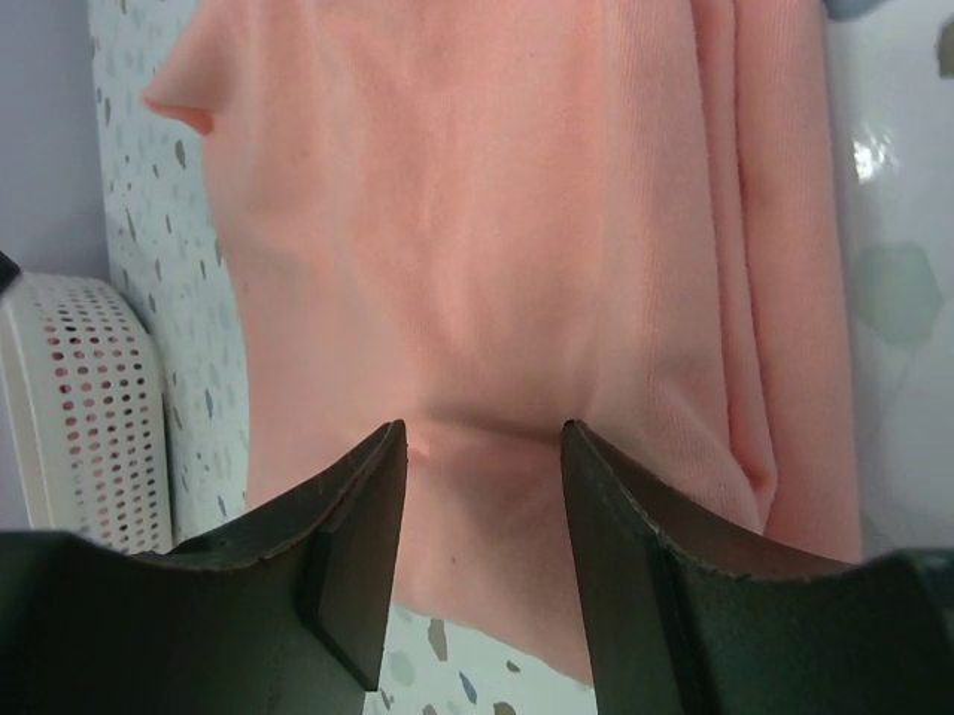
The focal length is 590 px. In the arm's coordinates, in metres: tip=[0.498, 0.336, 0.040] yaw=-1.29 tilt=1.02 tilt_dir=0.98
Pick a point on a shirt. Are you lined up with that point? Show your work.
Shirt: at (477, 224)
Spot straight below the gripper: (503, 431)
Error right in the picture ≈ -0.007 m
Error up in the picture ≈ 0.053 m
Picture right, in the arm's axes = (cos(yaw), sin(yaw)) = (cos(-1.29), sin(-1.29)) = (0.277, -0.961)
Picture up, in the arm's axes = (-sin(yaw), cos(yaw)) = (0.961, 0.277)
Move = error right · picture right + error up · picture up = -0.007 · (0.277, -0.961) + 0.053 · (0.961, 0.277) = (0.049, 0.021) m
Target = tip + move = (0.498, 0.336) + (0.049, 0.021) = (0.547, 0.357) m
Distance to move = √(0.049² + 0.021²) = 0.053 m
Lined up (within 0.02 m)? 0.053 ≥ 0.02, so no
